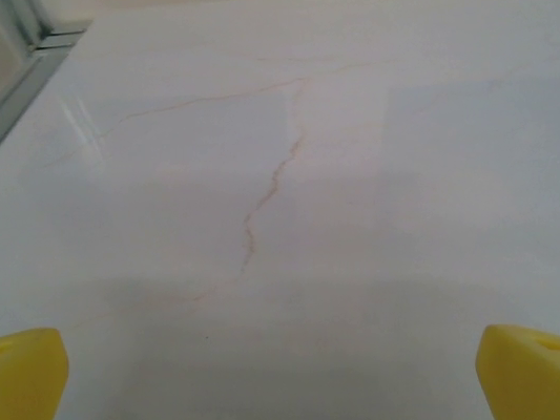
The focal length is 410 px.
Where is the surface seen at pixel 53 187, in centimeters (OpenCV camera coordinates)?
(-14.1, -1.4, 24.9)

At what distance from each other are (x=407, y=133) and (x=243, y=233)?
0.117 meters

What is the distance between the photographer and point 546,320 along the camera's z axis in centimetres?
17.0

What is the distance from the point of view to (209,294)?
191 millimetres

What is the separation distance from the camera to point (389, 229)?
20.6cm

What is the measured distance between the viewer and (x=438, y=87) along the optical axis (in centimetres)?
27.3

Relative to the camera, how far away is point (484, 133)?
0.242 metres

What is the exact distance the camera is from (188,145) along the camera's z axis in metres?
0.264

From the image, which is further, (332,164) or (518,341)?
(332,164)

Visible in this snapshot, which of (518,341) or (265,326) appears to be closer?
(518,341)

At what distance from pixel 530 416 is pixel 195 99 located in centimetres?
26.7

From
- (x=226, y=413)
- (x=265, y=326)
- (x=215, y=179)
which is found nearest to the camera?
(x=226, y=413)

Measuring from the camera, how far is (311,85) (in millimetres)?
290

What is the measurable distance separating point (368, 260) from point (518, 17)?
0.257m

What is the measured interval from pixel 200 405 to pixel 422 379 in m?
0.085

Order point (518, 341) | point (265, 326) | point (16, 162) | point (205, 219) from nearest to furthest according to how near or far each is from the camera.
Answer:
point (518, 341), point (265, 326), point (205, 219), point (16, 162)

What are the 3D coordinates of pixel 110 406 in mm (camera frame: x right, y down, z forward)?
(-67, 78, 162)

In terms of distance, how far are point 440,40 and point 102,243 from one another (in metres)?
0.277

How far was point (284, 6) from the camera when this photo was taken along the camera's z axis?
1.236 ft

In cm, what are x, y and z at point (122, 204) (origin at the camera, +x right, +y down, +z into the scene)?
(-9.1, -0.3, 23.4)

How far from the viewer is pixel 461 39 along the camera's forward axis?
0.308m

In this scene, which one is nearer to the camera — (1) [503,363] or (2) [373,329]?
(1) [503,363]
